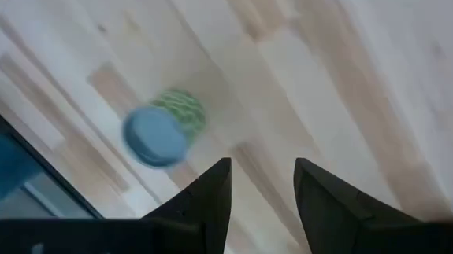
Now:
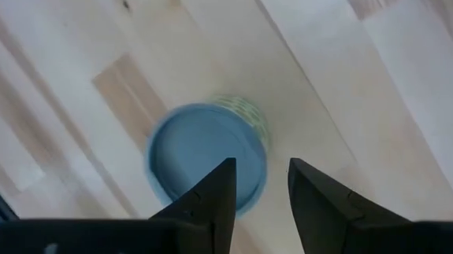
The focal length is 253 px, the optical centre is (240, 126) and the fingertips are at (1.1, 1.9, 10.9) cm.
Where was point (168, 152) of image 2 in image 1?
[135, 130]
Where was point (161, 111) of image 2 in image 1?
[133, 98]
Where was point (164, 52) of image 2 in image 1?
[131, 61]
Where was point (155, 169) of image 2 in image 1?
[128, 140]
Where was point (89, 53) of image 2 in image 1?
[82, 60]
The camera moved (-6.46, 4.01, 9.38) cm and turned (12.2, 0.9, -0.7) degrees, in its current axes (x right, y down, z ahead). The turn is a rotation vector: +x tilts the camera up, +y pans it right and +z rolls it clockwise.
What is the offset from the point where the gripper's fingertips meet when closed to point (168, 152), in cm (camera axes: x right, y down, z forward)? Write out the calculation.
In image 1: (135, 130)
Lens distortion: small
Without the rotation = (135, 130) rotated by (-12.2, -0.9, 0.7) degrees = (127, 184)
Shift in x = 127 − 168 = -41 px
Pixels from centre = 127 − 240 = -113 px
Depth = (focal length × move right − pixels from centre × move ahead) / shift = (253 × (-6.46) − (-113) × 9.38) / (-41) = (-1634.38 − (-1059.94)) / (-41) = -574.44 / (-41) = 14.0 cm
Right of the camera = (x − centre x) × depth / focal length = (168 − 240) × 14.0 / 253 = -4.0 cm
Down from the camera = (y − centre y) × depth / focal length = (152 − 126) × 14.0 / 253 = 1.4 cm
Offset = (right, down, depth) − fingertips = (-4.0, 1.4, 14.0) − (1.1, 1.9, 10.9) = (-5.1, -0.5, 3.1) cm
If I closed now, would that point be between the fingertips? no
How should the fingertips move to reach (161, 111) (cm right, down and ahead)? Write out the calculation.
In image 1: (133, 98)
Lens distortion: small
Without the rotation = (133, 98) rotated by (-12.2, -0.9, 0.7) degrees = (128, 151)
Shift in y = 151 − 111 = 40 px
Pixels from centre = 151 − 126 = 25 px
Depth = (focal length × move down − pixels from centre × move ahead) / shift = (253 × 4.01 − 25 × 9.38) / 40 = (1014.53 − 234.5) / 40 = 780.03 / 40 = 19.5 cm
Right of the camera ≈ -6.2 cm
Down from the camera ≈ -1.1 cm
Offset = (right, down, depth) − fingertips = (-6.2, -1.1, 19.5) − (1.1, 1.9, 10.9) = (-7.3, -3.0, 8.6) cm
If I closed now, would that point be between the fingertips? no
